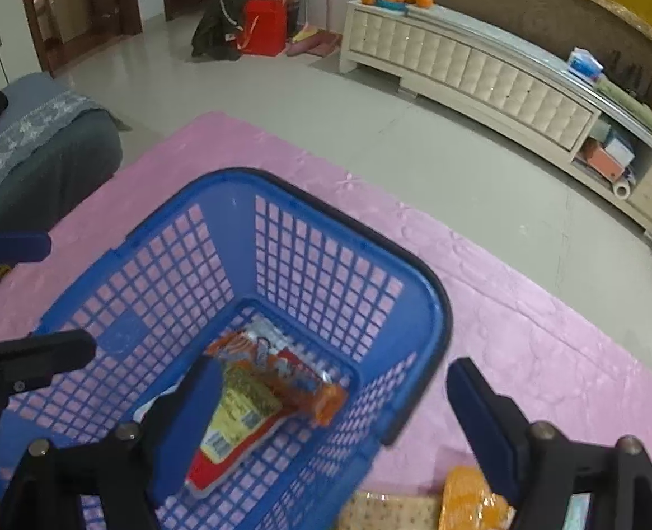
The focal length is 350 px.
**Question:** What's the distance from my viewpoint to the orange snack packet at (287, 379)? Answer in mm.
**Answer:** 237 mm

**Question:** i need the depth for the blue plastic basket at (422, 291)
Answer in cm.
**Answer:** 17.8 cm

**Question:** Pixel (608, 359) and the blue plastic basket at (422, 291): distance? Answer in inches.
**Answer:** 12.2 in

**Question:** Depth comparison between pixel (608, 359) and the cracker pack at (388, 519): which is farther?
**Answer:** pixel (608, 359)

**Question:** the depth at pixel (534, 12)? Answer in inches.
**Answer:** 39.4 in

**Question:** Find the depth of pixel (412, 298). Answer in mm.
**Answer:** 185 mm

